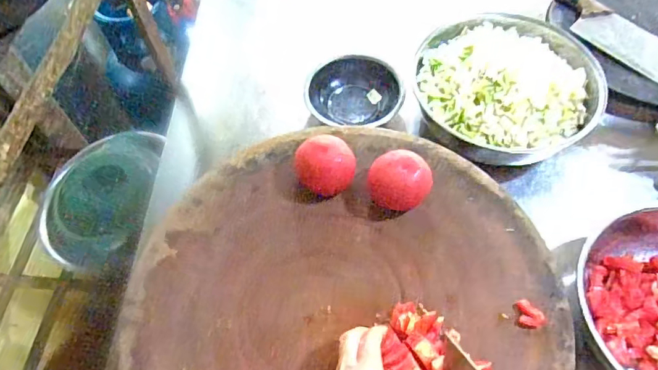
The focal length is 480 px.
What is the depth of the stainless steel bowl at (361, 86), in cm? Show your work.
Endpoints: (304, 91), (405, 91)
True span ≈ 15.5 cm
Span in pixels = 405 − 304 = 101 px
Distance from the camera = focal length × true span ÷ span in pixels = 480 × 15.5 ÷ 101 = 73.7 cm
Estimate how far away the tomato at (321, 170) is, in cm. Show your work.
Endpoints: (324, 134), (325, 198)
True span ≈ 7.7 cm
Span in pixels = √((325 − 324)² + (198 − 134)²) = 64 px
Distance from the camera = focal length × true span ÷ span in pixels = 480 × 7.7 ÷ 64 = 57.8 cm
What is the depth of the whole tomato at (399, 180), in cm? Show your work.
Endpoints: (367, 180), (433, 180)
True span ≈ 7.8 cm
Span in pixels = 433 − 367 = 66 px
Distance from the camera = focal length × true span ÷ span in pixels = 480 × 7.8 ÷ 66 = 56.7 cm
